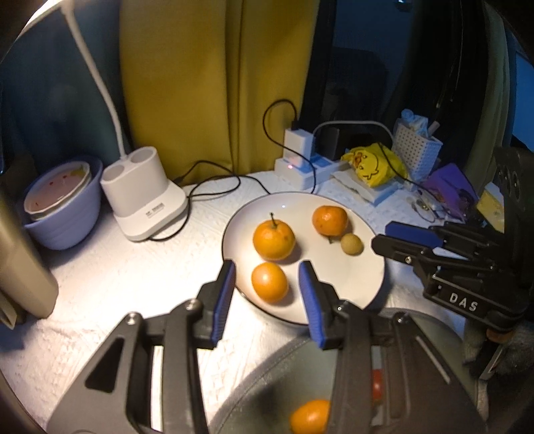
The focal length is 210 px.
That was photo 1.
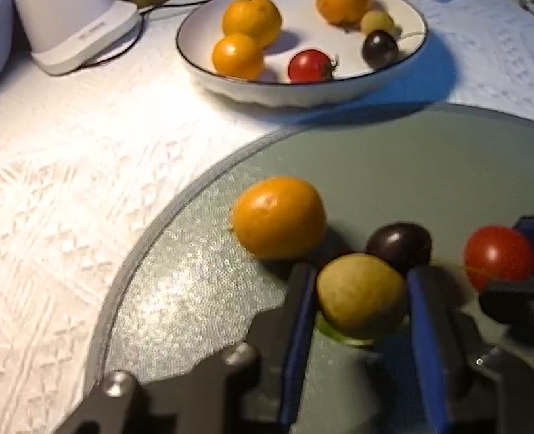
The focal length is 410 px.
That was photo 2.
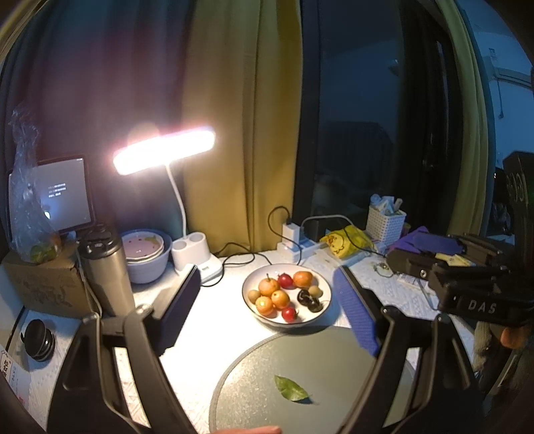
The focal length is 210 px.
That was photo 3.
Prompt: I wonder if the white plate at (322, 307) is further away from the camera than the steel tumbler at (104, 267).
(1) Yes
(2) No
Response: (1)

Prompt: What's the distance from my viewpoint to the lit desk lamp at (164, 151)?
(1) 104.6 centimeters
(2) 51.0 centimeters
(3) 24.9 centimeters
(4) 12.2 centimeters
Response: (3)

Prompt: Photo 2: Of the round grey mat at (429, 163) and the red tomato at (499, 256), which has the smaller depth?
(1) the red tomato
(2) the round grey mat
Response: (1)

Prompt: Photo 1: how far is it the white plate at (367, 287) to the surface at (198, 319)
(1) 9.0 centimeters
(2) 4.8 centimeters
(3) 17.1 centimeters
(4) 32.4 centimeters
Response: (3)

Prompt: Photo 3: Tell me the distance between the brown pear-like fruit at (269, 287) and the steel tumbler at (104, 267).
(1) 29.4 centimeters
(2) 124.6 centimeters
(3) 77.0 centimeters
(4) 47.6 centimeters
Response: (1)

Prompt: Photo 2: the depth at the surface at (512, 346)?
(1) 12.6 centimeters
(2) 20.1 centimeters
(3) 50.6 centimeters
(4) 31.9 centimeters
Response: (1)

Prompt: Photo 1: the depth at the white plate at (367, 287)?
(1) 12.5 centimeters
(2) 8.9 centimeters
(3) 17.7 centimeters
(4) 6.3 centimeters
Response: (3)

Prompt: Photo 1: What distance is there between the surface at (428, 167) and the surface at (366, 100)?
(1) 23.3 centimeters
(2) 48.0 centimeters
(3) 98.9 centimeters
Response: (1)

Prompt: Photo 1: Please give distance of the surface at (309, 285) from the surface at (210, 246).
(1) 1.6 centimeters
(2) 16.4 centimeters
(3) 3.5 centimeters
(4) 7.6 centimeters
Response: (2)

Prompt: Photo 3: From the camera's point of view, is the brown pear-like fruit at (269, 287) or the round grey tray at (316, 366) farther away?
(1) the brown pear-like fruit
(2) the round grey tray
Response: (1)

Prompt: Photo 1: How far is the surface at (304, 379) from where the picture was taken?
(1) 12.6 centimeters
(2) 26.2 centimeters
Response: (1)

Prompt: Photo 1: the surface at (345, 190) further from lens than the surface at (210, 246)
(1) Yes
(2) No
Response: (1)

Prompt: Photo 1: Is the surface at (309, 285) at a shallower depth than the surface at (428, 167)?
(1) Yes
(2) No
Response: (1)

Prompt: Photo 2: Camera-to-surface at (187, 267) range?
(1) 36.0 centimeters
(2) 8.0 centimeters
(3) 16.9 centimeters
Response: (3)

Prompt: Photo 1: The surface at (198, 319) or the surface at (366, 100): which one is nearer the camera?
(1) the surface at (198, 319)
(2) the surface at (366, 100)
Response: (1)

